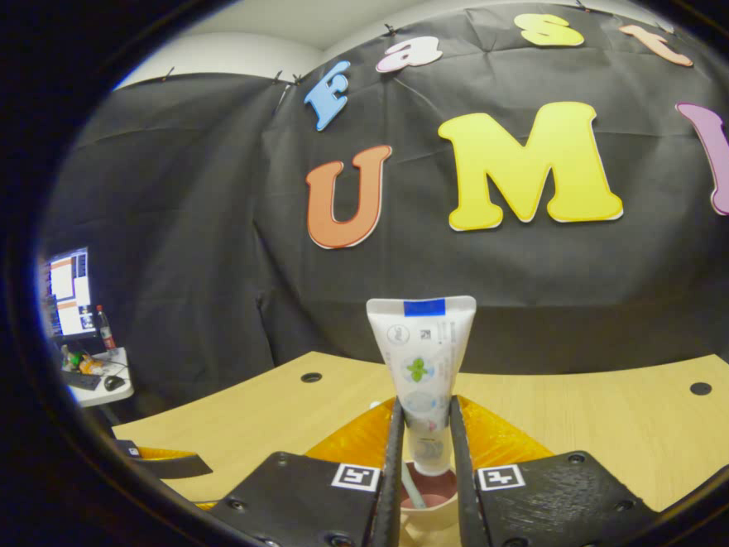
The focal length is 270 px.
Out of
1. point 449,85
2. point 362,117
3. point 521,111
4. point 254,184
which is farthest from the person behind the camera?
point 254,184

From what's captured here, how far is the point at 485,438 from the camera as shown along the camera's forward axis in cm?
7.6

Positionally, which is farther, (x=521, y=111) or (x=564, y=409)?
(x=521, y=111)

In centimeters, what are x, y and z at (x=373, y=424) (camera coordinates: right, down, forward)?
(0.0, 7.7, 10.3)

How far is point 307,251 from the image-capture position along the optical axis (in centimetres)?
78.7

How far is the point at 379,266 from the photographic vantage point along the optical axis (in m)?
0.607

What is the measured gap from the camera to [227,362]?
0.808m

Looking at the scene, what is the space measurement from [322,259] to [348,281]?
131mm

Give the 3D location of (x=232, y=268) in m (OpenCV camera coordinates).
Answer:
(-0.514, -0.023, 0.923)

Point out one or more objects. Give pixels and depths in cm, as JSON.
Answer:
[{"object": "toothpaste", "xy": [422, 371], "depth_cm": 10.5}]

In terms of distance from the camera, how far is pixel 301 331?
2.550 feet

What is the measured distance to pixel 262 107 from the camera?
1067 millimetres

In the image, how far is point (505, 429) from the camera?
0.080 meters

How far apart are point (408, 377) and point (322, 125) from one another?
103.9 cm

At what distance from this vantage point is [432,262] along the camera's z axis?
0.531 metres

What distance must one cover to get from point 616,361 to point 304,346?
80.7 centimetres

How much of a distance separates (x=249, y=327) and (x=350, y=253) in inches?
21.61

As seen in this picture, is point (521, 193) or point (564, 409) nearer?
point (564, 409)
